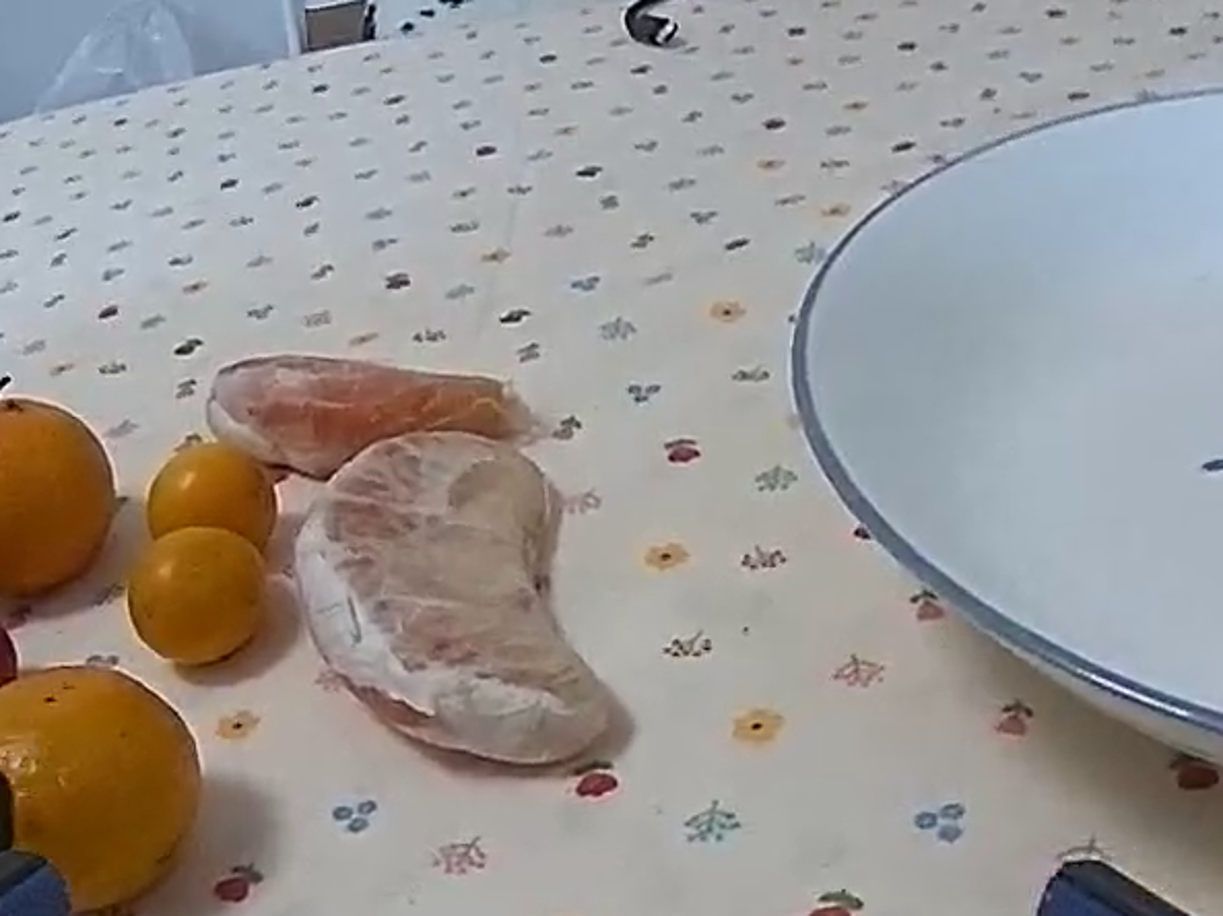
Q1. Does the peeled pomelo segment at x=425, y=541 fit in 6 centimeters of space side to side? Write 1 for yes and 0 for no.
A1. 1

Q2. From the orange at x=93, y=756, how far is the peeled pomelo segment at x=425, y=541?
A2. Approximately 7.3 centimeters.

Q3. I want to know how far the peeled pomelo segment at x=425, y=541 is from the camera.
A3. Approximately 26.2 centimeters.

